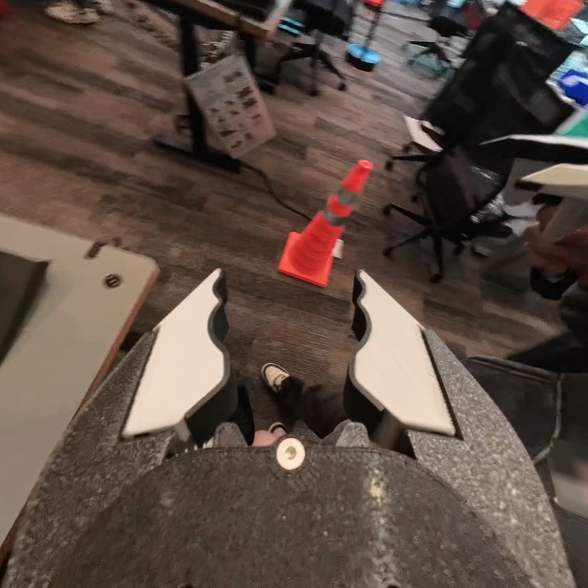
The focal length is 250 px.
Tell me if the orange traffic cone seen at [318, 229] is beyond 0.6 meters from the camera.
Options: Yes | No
Yes
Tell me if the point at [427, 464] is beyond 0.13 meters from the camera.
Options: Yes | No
No
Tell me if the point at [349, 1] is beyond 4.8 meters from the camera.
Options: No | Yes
No
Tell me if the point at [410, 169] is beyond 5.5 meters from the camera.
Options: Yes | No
No
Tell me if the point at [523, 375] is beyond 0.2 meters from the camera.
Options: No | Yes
Yes
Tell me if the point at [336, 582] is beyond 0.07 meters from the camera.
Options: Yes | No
No
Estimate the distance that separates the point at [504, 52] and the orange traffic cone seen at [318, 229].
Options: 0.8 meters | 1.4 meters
1.4 meters
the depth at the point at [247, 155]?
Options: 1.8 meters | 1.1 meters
1.8 meters
